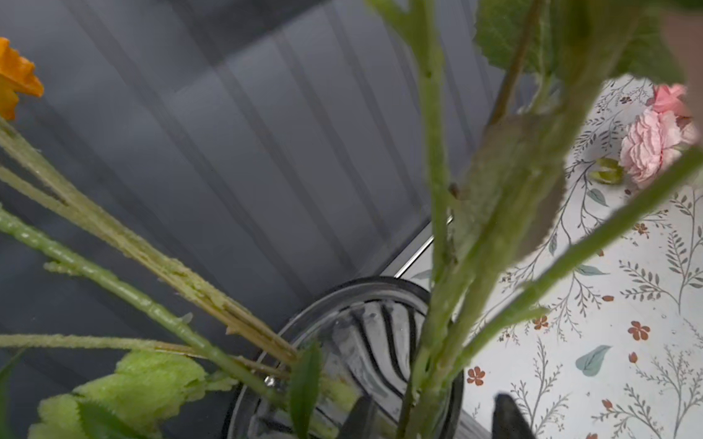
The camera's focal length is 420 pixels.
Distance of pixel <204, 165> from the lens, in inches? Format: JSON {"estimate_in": 15.0}
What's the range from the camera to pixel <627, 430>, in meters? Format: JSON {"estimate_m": 0.283}
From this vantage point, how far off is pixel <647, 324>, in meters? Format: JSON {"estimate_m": 0.316}
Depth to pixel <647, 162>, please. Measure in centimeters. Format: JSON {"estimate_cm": 34.8}
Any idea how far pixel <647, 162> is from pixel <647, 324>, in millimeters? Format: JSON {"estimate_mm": 141}
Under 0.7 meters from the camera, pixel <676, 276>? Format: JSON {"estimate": true}
